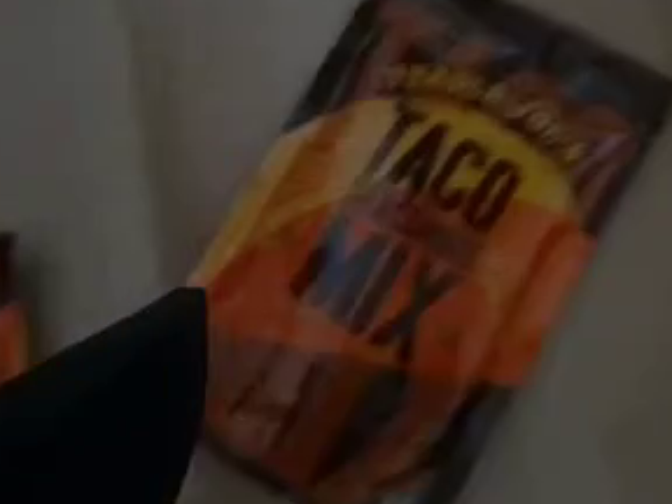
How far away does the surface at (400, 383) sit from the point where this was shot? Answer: 0.16 meters.
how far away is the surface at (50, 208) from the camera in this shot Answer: 0.20 meters.
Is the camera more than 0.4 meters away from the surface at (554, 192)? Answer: No.
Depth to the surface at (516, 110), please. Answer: 0.18 meters.
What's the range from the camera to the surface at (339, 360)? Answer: 0.17 meters.
